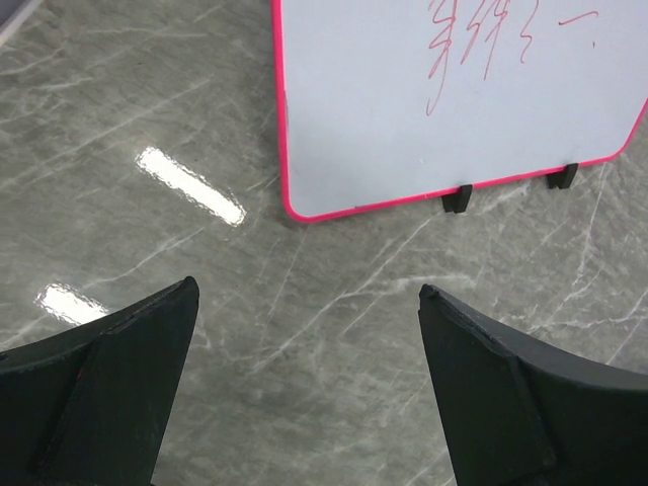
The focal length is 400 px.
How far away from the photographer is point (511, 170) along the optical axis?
1.334ft

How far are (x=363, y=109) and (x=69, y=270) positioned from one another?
0.264 meters

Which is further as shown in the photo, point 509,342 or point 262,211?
point 262,211

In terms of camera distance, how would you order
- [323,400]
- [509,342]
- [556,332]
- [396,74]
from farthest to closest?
[556,332]
[323,400]
[396,74]
[509,342]

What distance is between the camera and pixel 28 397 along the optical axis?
0.066 m

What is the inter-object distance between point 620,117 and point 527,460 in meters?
0.486

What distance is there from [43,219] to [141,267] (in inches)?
3.19

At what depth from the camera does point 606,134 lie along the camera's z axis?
433 mm

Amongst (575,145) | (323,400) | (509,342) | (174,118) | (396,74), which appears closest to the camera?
(509,342)

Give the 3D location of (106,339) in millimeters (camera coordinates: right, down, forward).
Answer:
(-49, 22, 90)

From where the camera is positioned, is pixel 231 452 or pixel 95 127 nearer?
pixel 95 127

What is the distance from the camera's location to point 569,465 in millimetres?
65

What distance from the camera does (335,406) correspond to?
0.378 meters

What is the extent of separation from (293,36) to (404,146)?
0.132 m

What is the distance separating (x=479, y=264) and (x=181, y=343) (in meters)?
0.370

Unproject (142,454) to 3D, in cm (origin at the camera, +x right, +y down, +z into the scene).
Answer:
(-5.0, 5.8, 10.9)

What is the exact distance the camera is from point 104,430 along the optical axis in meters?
0.089

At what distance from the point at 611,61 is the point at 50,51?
0.496 metres

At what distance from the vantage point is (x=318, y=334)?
0.374 m

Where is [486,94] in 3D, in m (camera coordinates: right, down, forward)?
(0.142, -0.131, 0.341)

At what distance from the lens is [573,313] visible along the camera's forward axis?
1.564 feet

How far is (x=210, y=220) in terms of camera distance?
0.346m

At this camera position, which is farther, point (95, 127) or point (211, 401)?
point (211, 401)
